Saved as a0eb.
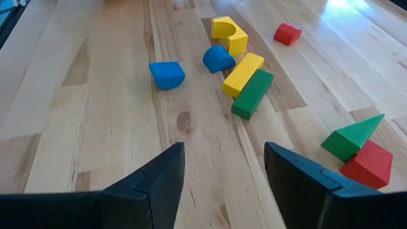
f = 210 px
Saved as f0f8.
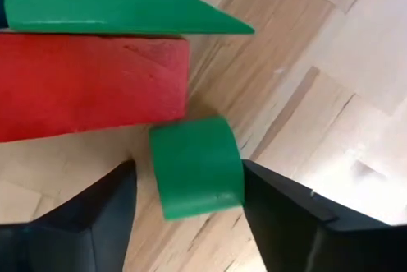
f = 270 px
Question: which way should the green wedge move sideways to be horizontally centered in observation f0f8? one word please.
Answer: Right

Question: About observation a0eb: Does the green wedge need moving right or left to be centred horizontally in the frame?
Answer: Left

